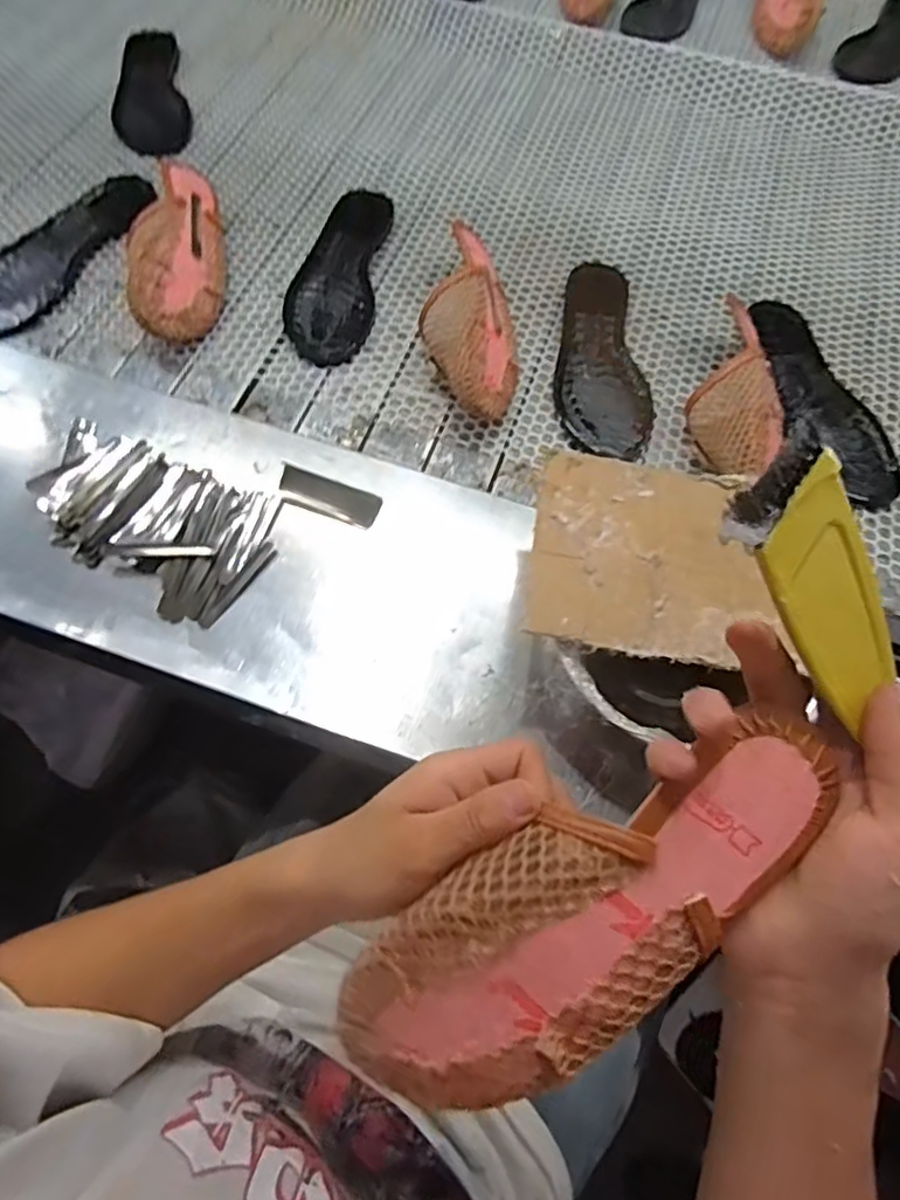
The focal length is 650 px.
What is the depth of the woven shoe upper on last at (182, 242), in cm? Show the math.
Opposite edges: (174, 160), (174, 345)
Real size ≈ 19.5 cm
Size in the image = 345 − 160 = 185 px
Distance from the camera = focal length × real size / size in the image = 650 × 19.5 / 185 = 68.5 cm
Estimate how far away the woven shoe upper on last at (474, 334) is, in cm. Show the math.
Opposite edges: (452, 222), (505, 415)
Real size ≈ 20.2 cm
Size in the image = √((505 − 452)² + (415 − 222)²) = 200 px
Distance from the camera = focal length × real size / size in the image = 650 × 20.2 / 200 = 65.7 cm
